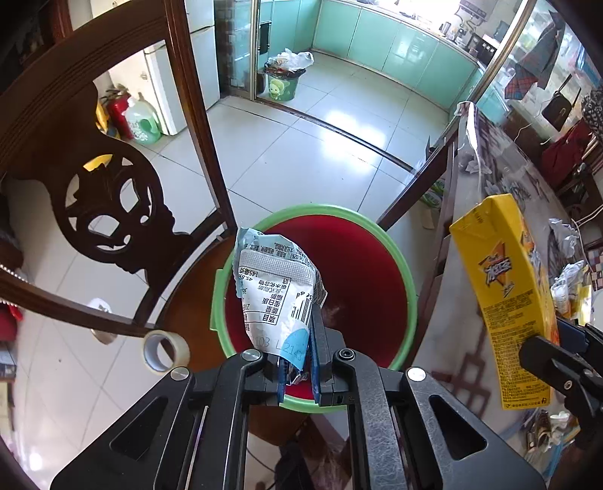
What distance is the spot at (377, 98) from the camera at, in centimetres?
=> 158.3 cm
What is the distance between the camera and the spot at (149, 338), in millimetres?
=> 372 mm
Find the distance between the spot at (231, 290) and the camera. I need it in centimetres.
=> 26.2 cm
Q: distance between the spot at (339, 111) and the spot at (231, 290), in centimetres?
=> 157.2 cm
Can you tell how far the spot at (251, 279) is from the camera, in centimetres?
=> 10.6 cm
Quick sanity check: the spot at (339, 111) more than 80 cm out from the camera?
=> yep
